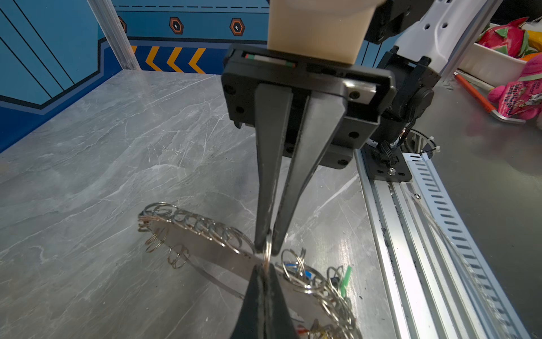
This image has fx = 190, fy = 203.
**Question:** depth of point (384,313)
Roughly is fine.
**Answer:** 211 millimeters.

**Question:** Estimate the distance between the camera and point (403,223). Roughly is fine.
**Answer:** 284 millimeters.

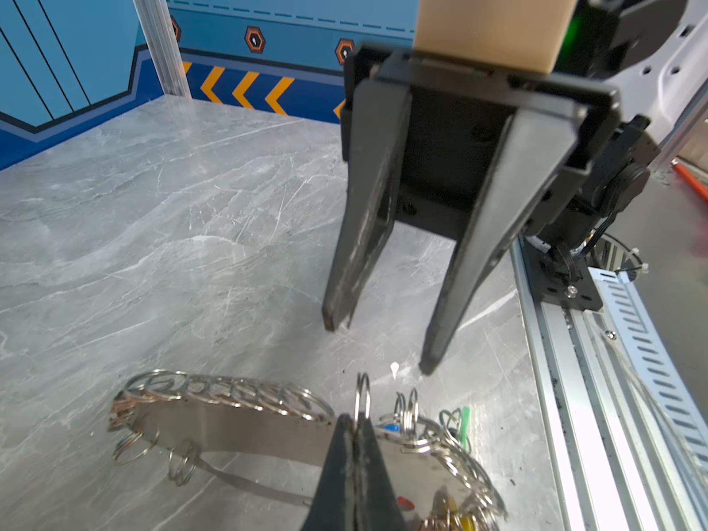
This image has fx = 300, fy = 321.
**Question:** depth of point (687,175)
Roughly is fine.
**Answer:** 523 millimeters.

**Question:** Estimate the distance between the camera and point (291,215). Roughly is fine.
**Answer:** 392 millimeters.

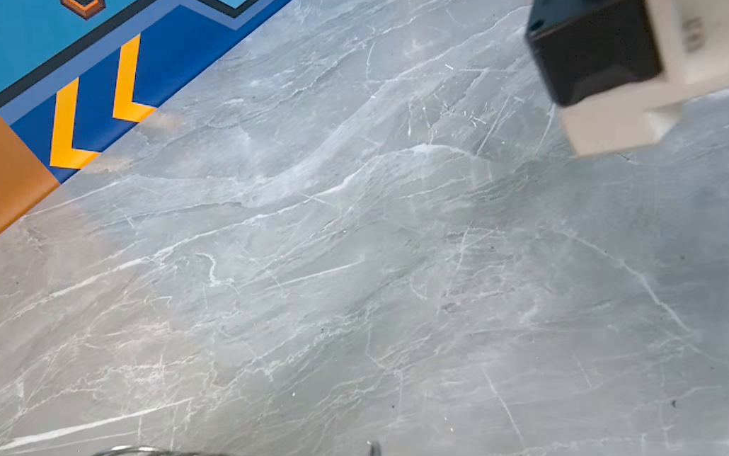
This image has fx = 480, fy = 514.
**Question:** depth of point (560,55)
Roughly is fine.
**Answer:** 133 millimeters.

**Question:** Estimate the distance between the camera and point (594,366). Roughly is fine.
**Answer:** 219 millimeters.

